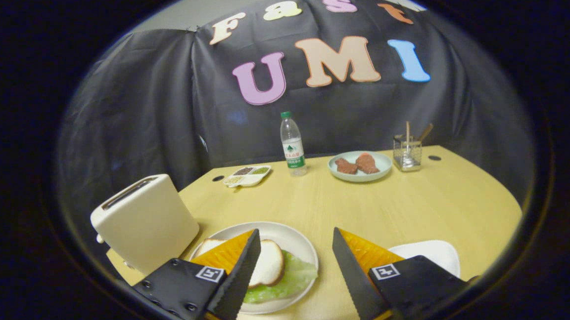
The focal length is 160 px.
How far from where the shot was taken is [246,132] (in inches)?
36.36

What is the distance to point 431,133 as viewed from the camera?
55.8cm

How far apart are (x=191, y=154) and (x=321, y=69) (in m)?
0.895

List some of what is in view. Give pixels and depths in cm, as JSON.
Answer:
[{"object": "sandwich plate", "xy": [295, 238], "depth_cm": 24.0}]

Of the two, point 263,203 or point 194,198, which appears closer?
point 263,203

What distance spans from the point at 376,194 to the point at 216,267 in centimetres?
38.8

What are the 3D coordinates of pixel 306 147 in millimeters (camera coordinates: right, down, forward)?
(114, -78, 860)

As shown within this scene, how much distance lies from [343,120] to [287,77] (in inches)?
15.33

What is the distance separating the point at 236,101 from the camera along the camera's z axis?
2.867 feet

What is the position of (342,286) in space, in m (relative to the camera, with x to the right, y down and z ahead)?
(0.076, 0.204, 0.147)

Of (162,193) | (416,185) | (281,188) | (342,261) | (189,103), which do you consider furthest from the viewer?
(189,103)

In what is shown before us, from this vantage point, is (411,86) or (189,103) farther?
(189,103)

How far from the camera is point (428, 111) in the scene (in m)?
0.537

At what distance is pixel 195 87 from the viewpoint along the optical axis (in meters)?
0.864

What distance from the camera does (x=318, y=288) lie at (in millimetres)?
155

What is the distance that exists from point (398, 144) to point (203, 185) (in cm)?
76.7

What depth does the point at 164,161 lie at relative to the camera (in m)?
0.723

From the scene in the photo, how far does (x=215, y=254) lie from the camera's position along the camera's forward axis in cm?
9.1
